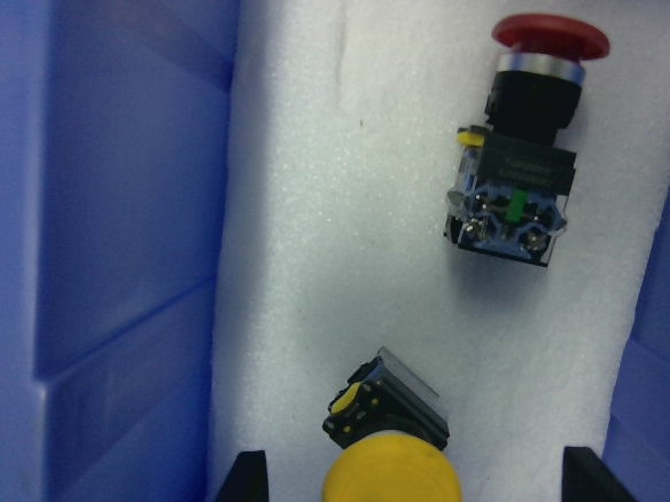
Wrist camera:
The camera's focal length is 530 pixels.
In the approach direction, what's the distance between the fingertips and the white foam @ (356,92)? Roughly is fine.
0.05 metres

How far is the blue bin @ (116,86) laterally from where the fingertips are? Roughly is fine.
0.07 metres left

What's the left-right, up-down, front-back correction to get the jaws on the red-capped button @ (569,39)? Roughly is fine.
0.05 metres right, then 0.13 metres up, then 0.03 metres forward

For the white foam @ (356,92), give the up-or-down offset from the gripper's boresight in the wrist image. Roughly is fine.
0.12 metres up

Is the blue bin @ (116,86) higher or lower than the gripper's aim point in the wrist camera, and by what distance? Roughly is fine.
0.11 metres up

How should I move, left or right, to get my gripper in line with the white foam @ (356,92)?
left

